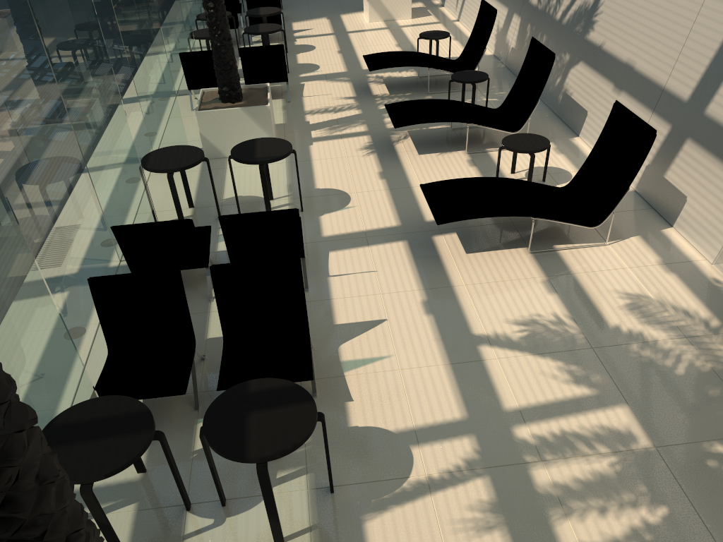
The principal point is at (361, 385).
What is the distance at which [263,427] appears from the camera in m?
3.60

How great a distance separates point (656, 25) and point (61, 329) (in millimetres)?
7223

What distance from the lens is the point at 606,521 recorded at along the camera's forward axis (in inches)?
154

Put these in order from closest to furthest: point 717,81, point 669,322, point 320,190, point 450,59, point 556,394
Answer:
1. point 556,394
2. point 669,322
3. point 717,81
4. point 320,190
5. point 450,59

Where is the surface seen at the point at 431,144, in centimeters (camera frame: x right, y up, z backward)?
(99, 339, -864)

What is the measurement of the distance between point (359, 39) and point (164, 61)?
6.56 meters

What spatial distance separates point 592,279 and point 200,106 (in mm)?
5805

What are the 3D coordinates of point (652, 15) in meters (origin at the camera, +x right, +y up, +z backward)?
(3.38, 4.29, -7.13)

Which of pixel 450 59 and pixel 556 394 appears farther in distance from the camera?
pixel 450 59

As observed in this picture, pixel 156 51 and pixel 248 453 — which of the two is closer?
pixel 248 453

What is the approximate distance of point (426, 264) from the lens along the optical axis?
6.30 m

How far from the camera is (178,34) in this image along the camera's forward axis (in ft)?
33.5

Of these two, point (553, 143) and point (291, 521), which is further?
point (553, 143)

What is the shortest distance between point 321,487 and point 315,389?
97 centimetres

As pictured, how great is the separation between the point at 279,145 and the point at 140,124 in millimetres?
2547

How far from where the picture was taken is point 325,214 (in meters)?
7.21

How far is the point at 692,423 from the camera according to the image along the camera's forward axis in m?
4.50

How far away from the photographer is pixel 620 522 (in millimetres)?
3899

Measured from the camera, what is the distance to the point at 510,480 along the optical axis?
4189 mm

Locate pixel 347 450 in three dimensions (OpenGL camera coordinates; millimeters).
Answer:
(-105, -472, -4462)

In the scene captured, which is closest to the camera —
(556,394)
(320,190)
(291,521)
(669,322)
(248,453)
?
(248,453)

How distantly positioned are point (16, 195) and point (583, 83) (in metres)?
7.47

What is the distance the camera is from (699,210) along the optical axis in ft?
20.5
